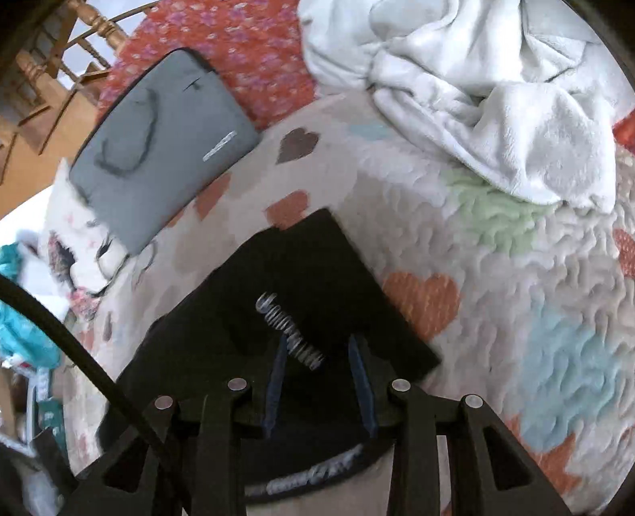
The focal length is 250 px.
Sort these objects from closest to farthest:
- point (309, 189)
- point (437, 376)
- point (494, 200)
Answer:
point (437, 376)
point (494, 200)
point (309, 189)

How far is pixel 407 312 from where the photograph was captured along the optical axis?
162mm

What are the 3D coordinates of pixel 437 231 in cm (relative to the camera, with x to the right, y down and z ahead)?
(9.5, -2.2, 17.9)

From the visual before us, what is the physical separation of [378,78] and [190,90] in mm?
305

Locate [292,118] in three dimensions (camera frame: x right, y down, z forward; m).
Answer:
(-0.040, -0.236, 0.367)

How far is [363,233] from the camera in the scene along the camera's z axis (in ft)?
0.700

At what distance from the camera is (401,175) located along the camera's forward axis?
0.217 meters

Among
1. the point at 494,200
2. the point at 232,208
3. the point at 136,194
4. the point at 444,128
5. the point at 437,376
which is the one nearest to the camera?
the point at 437,376

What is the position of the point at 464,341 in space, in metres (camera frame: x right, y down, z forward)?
(0.096, 0.053, 0.133)

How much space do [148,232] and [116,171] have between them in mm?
146

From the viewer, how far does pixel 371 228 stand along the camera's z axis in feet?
0.694

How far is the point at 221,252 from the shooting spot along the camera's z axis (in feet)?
0.933

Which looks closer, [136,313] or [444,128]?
[444,128]

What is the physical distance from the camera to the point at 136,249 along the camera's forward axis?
0.415 m

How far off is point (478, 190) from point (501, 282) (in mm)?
83

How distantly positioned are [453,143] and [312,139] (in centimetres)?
18.9

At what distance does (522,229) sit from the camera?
13.9cm

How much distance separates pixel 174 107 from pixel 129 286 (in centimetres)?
35.1

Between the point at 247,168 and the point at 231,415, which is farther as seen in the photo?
the point at 247,168

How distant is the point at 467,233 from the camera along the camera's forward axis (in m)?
0.164

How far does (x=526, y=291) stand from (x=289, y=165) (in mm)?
289

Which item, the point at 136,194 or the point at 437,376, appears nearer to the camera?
the point at 437,376

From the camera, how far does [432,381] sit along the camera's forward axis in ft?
0.426
